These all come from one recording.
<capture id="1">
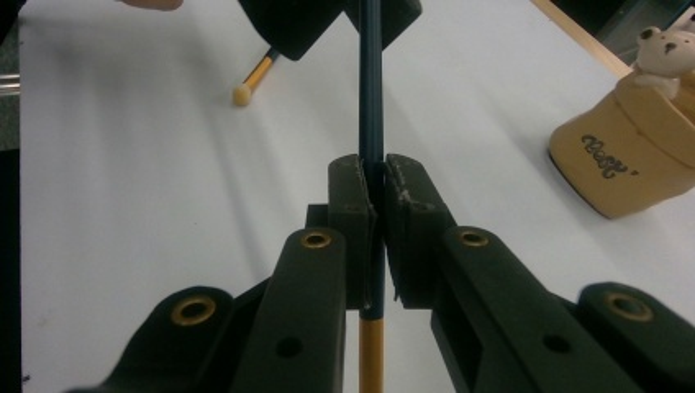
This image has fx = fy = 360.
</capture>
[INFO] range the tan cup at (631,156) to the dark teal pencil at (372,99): 191 mm
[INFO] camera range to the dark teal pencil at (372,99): 114 mm
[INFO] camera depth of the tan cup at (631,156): 213 mm
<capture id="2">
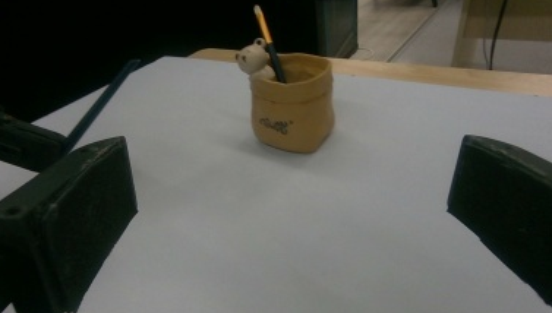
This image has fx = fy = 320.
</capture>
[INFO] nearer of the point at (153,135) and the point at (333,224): The point at (333,224)
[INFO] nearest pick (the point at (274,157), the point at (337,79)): The point at (274,157)
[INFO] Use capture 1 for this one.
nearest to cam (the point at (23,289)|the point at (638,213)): The point at (23,289)
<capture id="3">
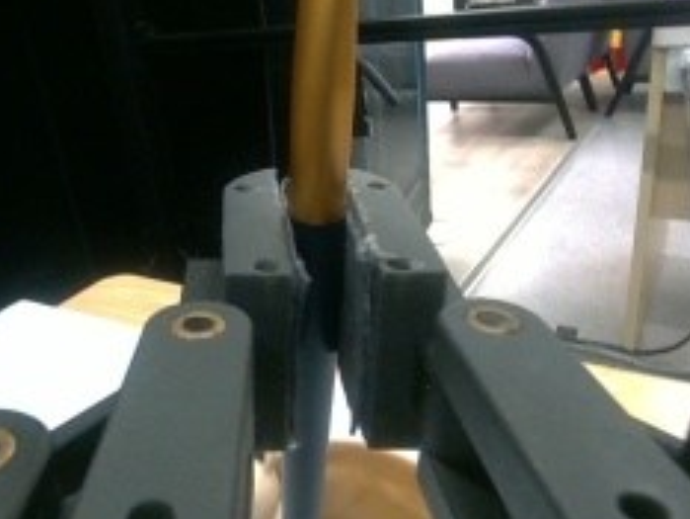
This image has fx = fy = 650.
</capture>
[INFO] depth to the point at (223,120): 1382 mm
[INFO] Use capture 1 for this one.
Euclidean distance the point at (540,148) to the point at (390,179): 226 mm
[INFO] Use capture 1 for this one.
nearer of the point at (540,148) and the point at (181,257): The point at (181,257)
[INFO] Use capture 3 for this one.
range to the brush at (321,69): 92 mm
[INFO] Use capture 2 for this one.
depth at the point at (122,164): 82 mm
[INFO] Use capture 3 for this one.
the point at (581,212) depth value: 2403 mm
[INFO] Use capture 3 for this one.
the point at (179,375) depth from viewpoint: 64 mm
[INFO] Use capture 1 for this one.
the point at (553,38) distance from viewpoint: 393 mm
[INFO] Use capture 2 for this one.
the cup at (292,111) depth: 287 mm
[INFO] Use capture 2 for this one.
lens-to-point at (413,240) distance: 221 mm
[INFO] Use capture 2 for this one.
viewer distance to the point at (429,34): 2379 mm
